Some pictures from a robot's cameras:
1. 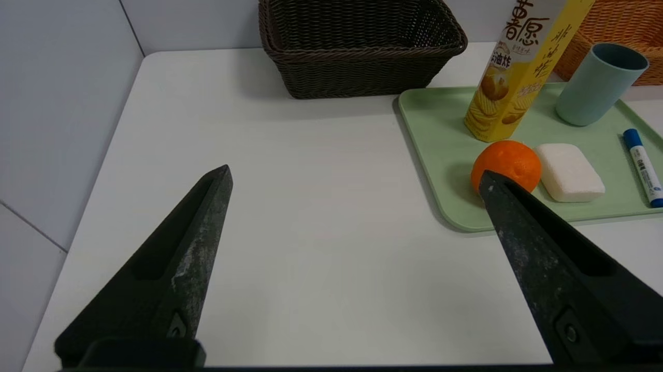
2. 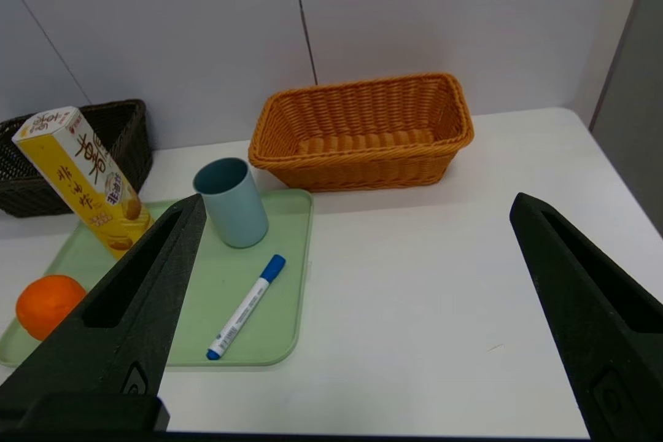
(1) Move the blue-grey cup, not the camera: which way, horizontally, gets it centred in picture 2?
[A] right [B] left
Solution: [A] right
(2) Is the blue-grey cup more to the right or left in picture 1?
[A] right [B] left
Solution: [A] right
